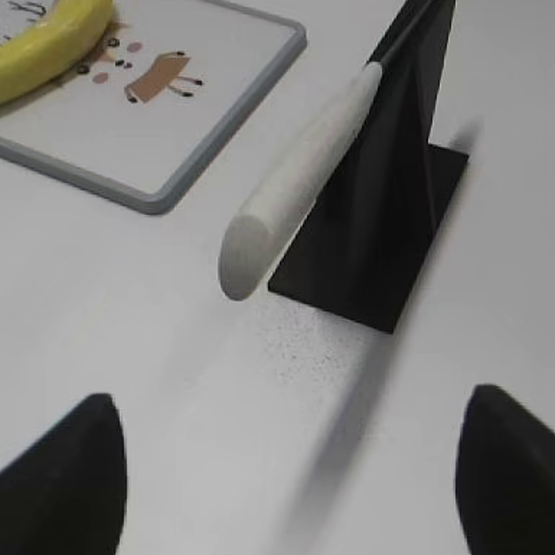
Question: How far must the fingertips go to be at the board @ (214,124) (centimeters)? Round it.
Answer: roughly 40 cm

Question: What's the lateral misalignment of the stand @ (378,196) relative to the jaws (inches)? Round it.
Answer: right by 2 in

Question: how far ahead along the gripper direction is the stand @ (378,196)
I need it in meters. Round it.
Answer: roughly 0.26 m

